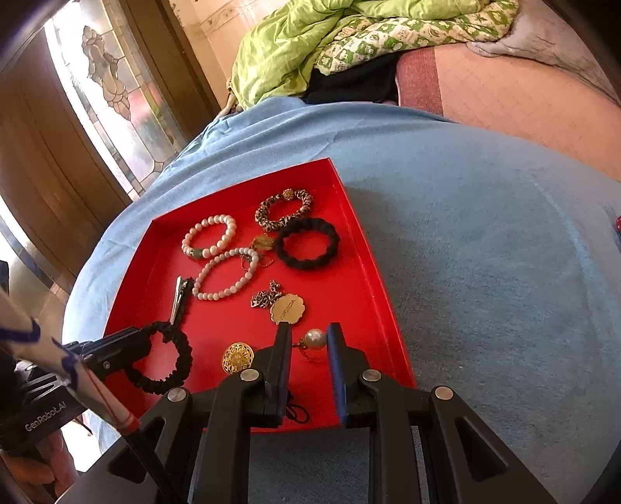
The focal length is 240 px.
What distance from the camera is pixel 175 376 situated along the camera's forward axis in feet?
0.43

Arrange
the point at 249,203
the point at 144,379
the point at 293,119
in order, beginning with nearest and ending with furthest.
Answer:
the point at 144,379
the point at 249,203
the point at 293,119

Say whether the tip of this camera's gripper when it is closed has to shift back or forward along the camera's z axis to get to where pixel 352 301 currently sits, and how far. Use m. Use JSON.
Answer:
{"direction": "forward", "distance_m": 0.028}

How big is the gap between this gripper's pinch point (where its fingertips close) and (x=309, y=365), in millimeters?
24

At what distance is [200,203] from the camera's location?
0.840 feet

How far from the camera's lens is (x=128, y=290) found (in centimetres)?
19.7

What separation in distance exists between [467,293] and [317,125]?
389 millimetres

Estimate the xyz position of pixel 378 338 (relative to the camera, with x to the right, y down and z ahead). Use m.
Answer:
(0.044, 0.043, 0.137)

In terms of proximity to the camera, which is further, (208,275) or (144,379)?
(208,275)

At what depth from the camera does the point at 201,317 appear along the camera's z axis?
18.1cm

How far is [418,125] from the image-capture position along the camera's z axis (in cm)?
33.1

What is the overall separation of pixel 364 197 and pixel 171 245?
0.23 m

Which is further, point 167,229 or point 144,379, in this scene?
point 167,229

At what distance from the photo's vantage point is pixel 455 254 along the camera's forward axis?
158 millimetres

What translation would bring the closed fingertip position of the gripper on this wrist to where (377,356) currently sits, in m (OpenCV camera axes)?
(0.041, 0.016, 0.001)

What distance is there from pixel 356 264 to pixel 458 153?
0.777 feet

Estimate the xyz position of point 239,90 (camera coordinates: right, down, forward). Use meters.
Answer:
(-0.197, -0.521, 0.541)

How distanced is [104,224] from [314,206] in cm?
88.2

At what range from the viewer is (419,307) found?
0.14 metres

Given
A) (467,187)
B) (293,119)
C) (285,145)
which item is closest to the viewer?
(467,187)

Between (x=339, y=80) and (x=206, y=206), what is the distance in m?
0.46

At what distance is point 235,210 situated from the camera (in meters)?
0.27

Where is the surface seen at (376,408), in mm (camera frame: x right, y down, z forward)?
(22, 44, 63)

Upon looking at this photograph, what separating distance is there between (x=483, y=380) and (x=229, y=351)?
0.16 metres

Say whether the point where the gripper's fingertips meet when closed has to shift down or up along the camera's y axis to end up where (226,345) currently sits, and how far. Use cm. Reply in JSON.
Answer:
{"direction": "down", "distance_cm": 2.0}

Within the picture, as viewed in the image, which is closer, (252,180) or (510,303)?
(510,303)

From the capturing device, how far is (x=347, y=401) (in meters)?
0.07
